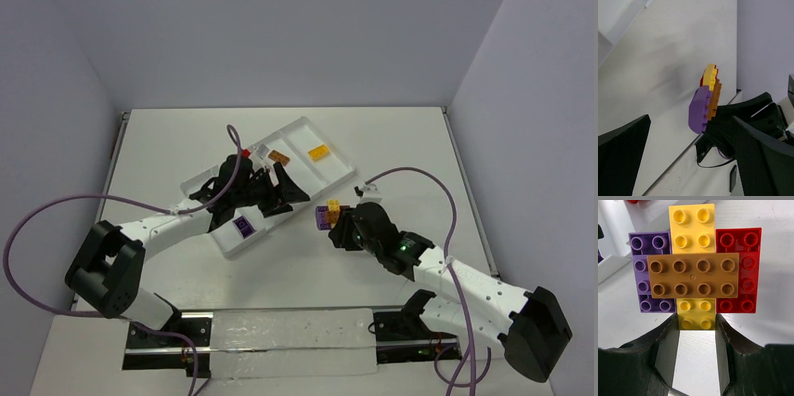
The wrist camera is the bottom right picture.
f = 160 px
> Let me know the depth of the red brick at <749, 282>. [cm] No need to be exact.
12 cm
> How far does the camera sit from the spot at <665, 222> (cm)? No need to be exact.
24 cm
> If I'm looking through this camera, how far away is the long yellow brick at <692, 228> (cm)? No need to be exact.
11 cm
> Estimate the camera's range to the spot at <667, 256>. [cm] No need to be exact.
11 cm
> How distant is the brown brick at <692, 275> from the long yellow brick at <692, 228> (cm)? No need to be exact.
3 cm
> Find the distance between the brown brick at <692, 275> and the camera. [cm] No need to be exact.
11 cm
